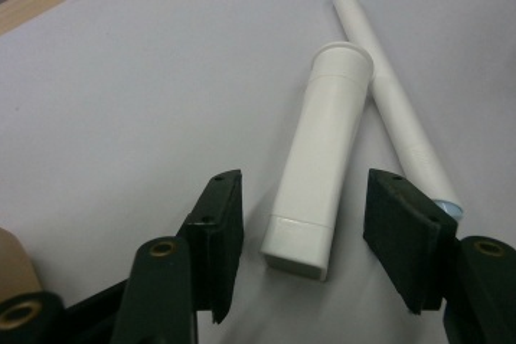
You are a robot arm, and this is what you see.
The white tube at (296, 248) is approximately 0.021 m in width.
